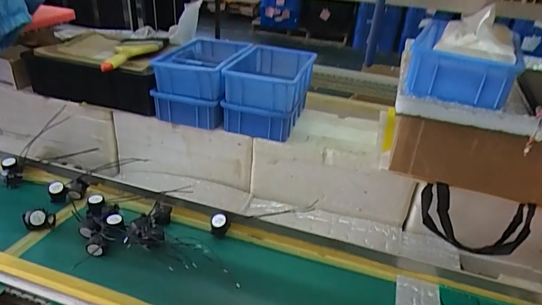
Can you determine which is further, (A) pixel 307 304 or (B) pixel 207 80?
(B) pixel 207 80

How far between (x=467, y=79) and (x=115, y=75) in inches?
23.40

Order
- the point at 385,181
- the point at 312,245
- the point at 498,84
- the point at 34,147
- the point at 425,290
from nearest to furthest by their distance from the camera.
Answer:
the point at 498,84 → the point at 425,290 → the point at 312,245 → the point at 385,181 → the point at 34,147

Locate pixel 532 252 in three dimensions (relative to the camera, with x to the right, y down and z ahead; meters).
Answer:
(0.433, 0.165, 0.658)

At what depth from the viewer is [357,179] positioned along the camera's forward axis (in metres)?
0.693

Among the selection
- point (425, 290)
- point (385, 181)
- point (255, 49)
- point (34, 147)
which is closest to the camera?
point (425, 290)

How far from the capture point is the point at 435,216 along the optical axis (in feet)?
2.134

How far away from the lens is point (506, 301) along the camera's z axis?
1.728 ft

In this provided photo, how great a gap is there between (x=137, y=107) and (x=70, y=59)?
167 mm

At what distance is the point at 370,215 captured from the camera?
0.720 metres

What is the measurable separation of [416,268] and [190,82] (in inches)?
18.51

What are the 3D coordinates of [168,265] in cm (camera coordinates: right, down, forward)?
(-13.7, 15.1, 53.1)

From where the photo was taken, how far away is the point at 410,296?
53.0 cm

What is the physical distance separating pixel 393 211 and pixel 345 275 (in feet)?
0.632

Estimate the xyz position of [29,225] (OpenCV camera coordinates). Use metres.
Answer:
(-0.361, 0.109, 0.595)

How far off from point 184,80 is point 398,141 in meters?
0.375

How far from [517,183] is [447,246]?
173 millimetres

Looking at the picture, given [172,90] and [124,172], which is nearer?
[172,90]

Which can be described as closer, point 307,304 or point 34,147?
point 307,304

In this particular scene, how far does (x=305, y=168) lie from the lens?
71.2 cm

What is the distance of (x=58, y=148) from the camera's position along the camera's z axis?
0.896 meters

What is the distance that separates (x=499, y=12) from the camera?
19.86 inches

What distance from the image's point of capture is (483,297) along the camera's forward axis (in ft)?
1.743
